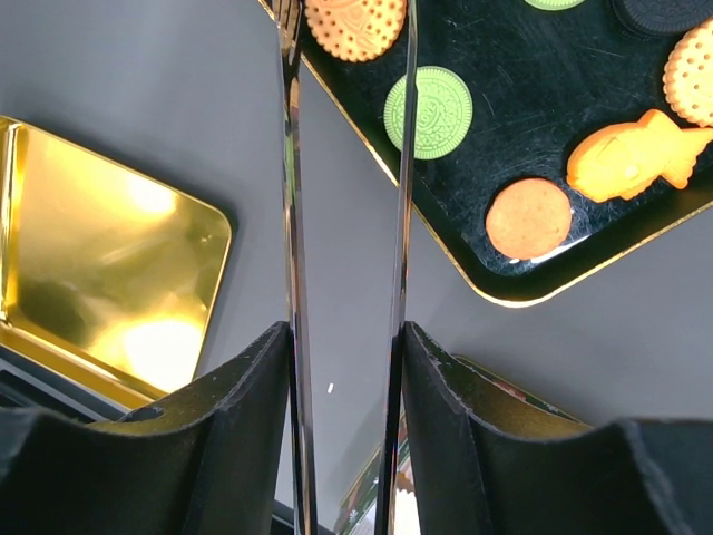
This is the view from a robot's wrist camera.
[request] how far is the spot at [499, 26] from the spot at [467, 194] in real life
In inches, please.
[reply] 3.2 inches
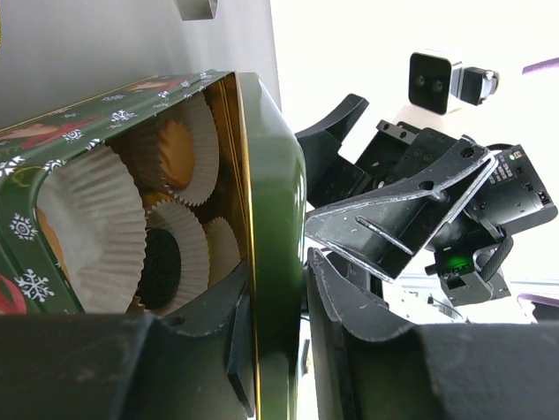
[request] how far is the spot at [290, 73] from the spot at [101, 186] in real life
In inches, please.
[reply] 19.8 inches
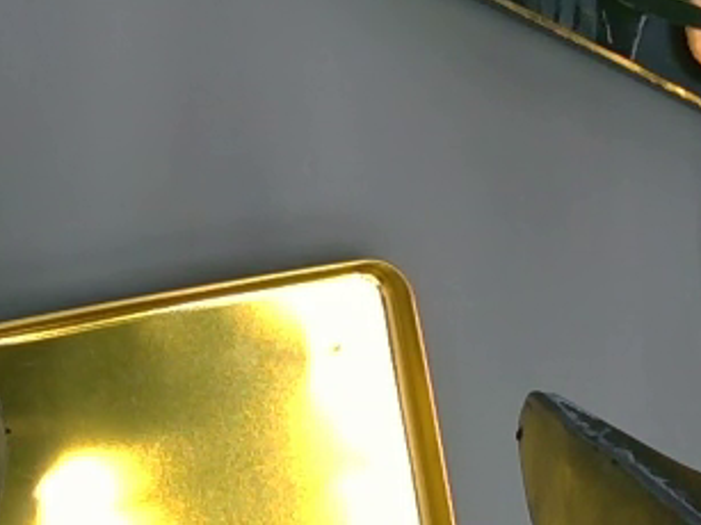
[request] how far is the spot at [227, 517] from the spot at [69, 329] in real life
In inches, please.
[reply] 3.2 inches
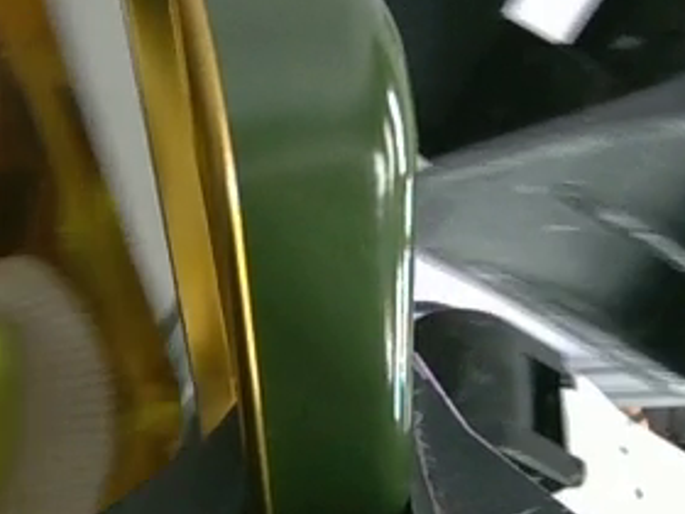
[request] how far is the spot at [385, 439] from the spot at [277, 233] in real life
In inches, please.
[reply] 0.8 inches
